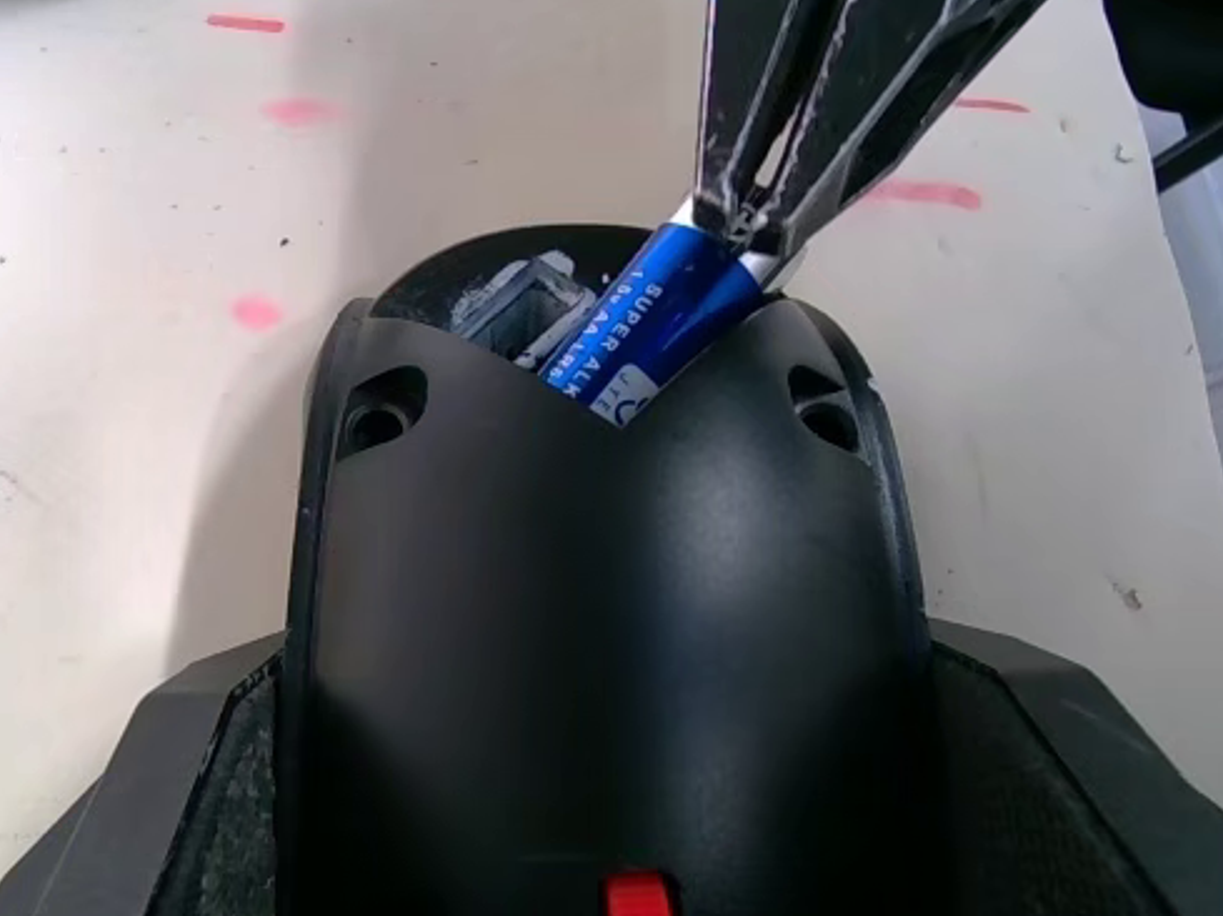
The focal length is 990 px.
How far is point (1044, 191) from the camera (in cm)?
14.8
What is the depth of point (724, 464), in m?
0.099
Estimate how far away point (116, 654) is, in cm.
11.0
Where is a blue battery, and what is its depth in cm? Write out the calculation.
Pixel: (684, 289)
Opposite edges: (590, 409), (726, 245)
Size in pixels = sqrt((726 - 590)^2 + (409 - 245)^2) = 213 px
Actual size ≈ 2.1 cm
Depth = focal length * actual size / size in pixels = 990 * 2.1 / 213 = 9.8 cm
